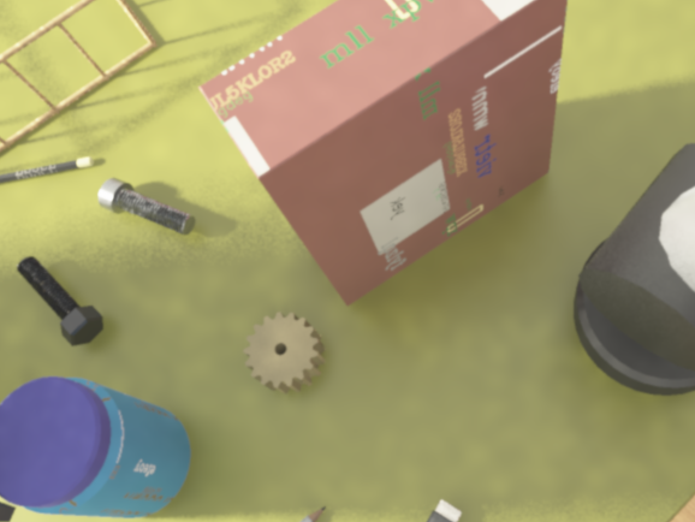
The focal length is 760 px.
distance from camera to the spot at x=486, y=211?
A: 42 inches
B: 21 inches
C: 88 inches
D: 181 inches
B
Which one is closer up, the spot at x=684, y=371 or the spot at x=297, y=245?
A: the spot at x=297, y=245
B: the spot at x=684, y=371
B
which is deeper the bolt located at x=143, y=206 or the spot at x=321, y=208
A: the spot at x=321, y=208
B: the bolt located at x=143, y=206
B
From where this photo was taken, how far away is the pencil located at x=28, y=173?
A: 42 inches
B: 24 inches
B
